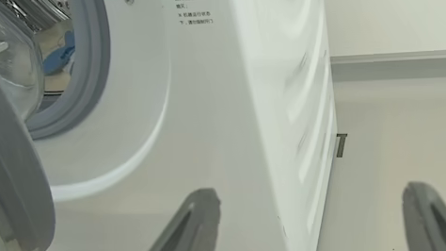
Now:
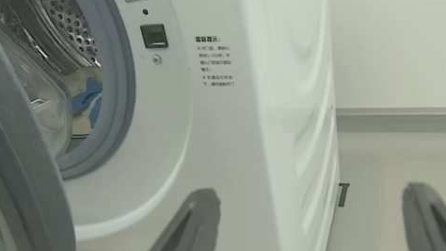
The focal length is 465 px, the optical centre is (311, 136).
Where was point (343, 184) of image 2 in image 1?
[341, 134]
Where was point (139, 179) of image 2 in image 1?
[124, 133]
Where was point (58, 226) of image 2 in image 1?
[28, 181]
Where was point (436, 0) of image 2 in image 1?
out of view
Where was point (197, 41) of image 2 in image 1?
out of view
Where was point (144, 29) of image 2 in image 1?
out of view
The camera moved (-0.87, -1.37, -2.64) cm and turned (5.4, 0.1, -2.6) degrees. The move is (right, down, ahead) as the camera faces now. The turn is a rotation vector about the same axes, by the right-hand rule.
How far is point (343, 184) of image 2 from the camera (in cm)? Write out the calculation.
Match in image 1: (341, 134)
Lens distortion: small
Without the rotation = (341, 134) rotated by (-5.4, -0.1, 2.6) degrees = (339, 179)
Parallax in y = 179 - 184 = -5 px, too small to triangulate
Depth by eye ~ 99.9 cm
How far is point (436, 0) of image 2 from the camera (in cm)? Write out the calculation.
Match in image 1: out of view, so can't triangulate
Depth by eye ~ 100.2 cm
